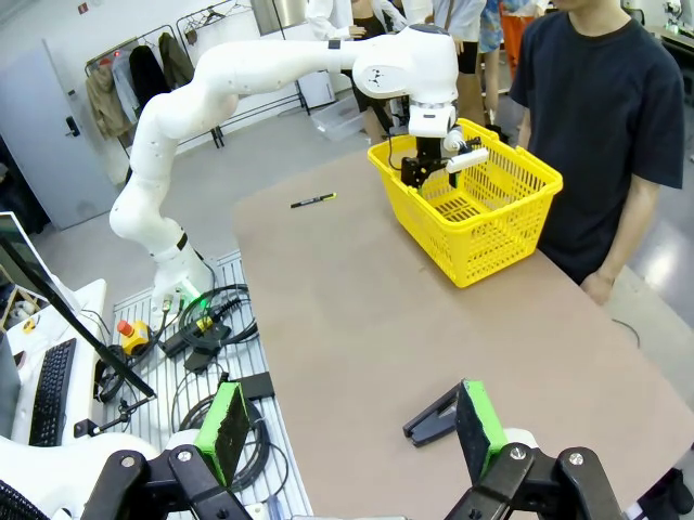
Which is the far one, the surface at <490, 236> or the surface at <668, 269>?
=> the surface at <668, 269>
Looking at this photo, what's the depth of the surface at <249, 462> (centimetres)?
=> about 71.4 centimeters
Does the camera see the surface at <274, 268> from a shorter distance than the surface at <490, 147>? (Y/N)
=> N
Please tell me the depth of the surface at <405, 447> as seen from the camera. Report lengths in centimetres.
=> about 54.2 centimeters
